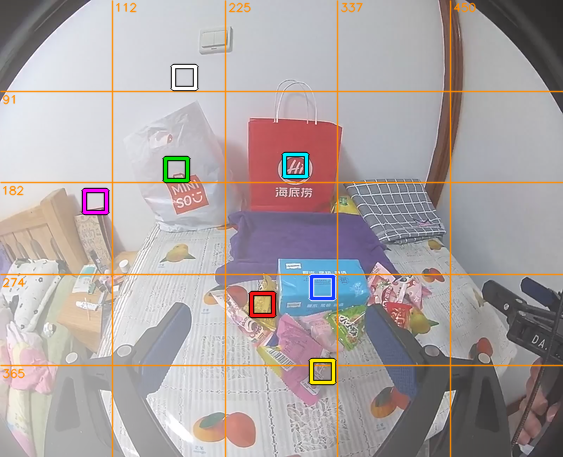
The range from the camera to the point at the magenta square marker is 58.8 cm.
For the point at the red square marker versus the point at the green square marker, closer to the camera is the point at the red square marker.
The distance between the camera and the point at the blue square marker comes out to 34.0 cm.
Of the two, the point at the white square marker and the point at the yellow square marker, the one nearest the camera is the point at the yellow square marker.
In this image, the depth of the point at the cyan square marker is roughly 50.4 cm.
